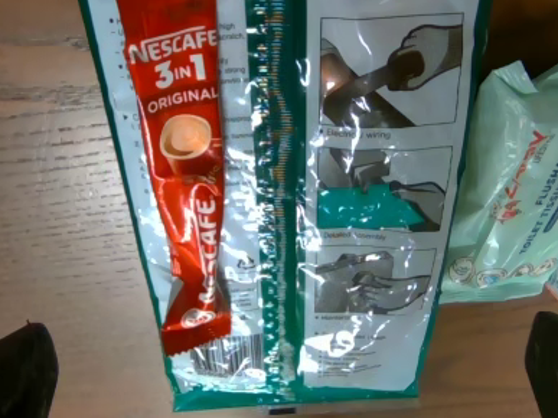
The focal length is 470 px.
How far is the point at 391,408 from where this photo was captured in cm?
31.3

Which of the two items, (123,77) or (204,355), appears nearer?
(123,77)

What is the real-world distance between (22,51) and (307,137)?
106mm

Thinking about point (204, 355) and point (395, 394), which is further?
point (395, 394)

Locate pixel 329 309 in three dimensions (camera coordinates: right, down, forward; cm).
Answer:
(2.4, 4.7, 22.1)

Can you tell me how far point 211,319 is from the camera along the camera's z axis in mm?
209

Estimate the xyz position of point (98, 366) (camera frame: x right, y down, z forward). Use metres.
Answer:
(-0.097, 0.085, 0.256)

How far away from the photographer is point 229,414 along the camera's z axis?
293 millimetres

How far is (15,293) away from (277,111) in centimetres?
15.4

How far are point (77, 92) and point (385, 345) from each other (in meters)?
0.180

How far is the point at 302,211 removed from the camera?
0.630ft

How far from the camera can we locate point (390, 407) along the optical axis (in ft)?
1.018

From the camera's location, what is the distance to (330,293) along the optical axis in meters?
0.215

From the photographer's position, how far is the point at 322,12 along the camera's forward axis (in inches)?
5.83

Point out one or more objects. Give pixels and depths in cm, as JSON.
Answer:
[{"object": "barcode", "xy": [224, 355], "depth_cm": 23.7}, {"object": "pale green wipes pack", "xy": [541, 176], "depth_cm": 17.9}]

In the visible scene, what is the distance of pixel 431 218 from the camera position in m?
0.191

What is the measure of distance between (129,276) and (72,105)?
0.086 metres
